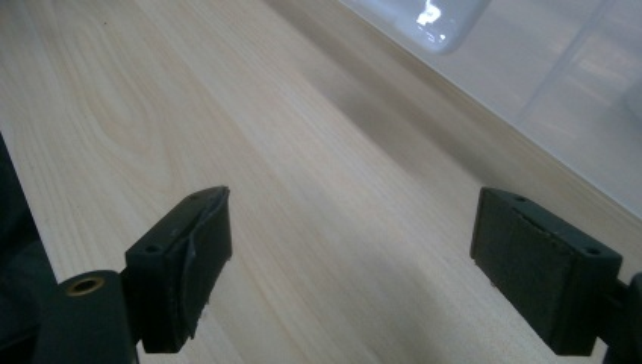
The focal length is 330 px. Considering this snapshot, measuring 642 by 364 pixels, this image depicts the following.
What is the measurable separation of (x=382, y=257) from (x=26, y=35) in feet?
0.914

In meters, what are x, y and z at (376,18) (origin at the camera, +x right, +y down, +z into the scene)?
(0.035, -0.101, 0.203)

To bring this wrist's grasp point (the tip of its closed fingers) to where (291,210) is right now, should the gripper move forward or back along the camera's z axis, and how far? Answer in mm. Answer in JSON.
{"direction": "forward", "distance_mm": 44}

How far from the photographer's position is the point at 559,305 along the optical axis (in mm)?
67

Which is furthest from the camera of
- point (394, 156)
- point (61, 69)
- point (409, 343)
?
point (61, 69)

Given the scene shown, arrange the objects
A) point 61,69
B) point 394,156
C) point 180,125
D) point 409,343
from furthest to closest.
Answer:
point 61,69 → point 180,125 → point 394,156 → point 409,343

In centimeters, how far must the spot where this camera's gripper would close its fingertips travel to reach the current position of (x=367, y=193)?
4.6

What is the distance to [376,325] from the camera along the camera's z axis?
132 millimetres

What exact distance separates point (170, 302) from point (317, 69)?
15.7 cm

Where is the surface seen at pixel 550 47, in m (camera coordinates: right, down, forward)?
(0.128, -0.074, 0.182)

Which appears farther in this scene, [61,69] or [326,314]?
[61,69]

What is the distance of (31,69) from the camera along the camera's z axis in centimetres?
21.2

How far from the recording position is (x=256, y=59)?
19.8 cm

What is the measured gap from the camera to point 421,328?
0.130m

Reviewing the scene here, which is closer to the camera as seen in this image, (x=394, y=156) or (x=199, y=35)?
(x=394, y=156)

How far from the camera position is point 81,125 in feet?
0.622

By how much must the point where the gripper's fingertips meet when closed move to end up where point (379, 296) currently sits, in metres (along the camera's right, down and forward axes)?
(0.016, 0.041, 0.024)

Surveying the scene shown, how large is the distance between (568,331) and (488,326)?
68 mm

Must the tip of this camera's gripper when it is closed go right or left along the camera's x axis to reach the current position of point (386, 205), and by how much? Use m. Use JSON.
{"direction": "right", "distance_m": 0.022}

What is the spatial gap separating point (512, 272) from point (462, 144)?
93mm

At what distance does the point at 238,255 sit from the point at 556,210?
0.469 ft

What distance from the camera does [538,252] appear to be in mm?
72

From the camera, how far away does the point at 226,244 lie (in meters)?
0.092

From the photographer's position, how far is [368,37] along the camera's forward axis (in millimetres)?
197

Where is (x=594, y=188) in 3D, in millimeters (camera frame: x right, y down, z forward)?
(123, 3, 146)

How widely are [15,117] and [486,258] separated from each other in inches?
10.17

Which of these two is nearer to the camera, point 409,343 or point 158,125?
point 409,343
